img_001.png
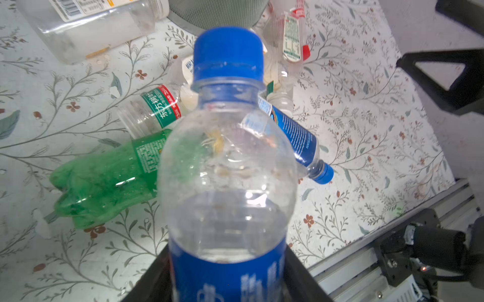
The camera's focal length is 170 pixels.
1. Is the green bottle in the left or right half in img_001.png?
left
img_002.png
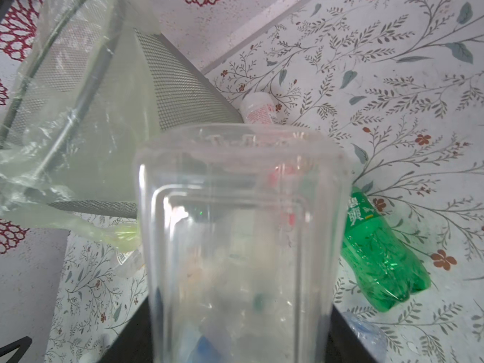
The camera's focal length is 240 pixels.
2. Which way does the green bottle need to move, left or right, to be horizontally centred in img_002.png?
left
